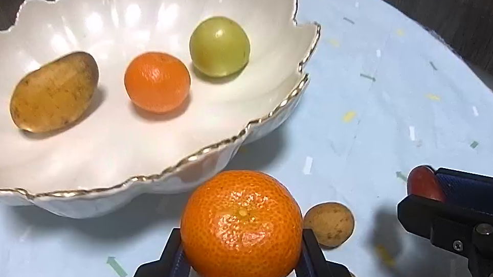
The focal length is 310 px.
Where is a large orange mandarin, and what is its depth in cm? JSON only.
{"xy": [241, 225], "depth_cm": 9.6}
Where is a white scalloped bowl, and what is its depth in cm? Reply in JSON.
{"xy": [118, 154], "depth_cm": 19.9}
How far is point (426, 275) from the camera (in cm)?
15.3
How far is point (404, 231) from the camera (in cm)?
17.2
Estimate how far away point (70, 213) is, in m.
0.12
